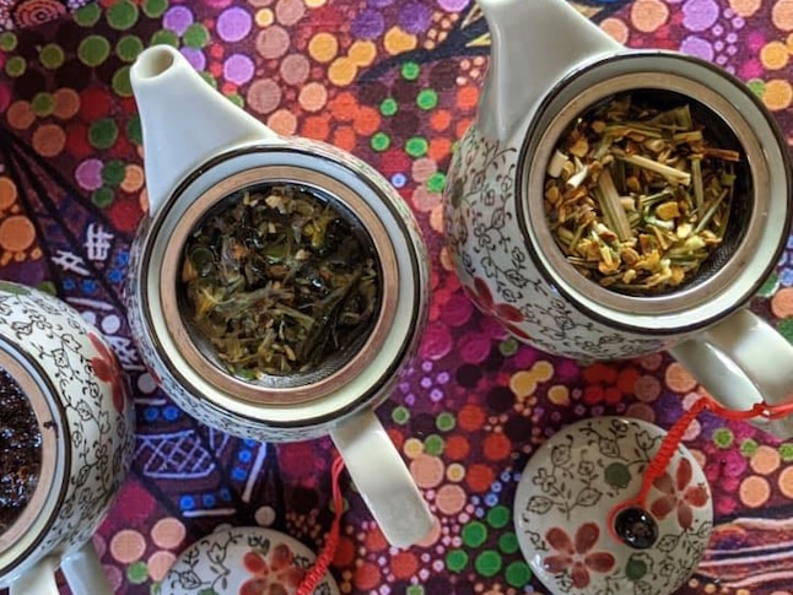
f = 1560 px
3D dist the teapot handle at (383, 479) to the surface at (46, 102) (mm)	188
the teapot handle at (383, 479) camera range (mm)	444
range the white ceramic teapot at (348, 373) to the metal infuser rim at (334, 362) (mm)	11
